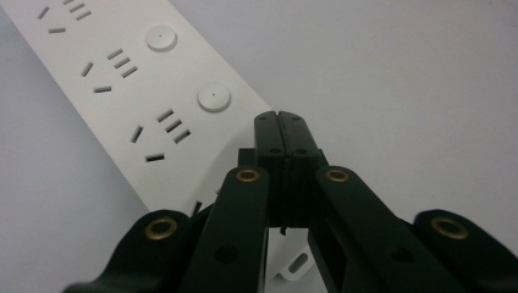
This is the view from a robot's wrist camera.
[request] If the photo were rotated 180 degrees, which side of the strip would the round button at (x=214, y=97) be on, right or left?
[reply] Left
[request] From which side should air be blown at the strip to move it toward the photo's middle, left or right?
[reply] Left
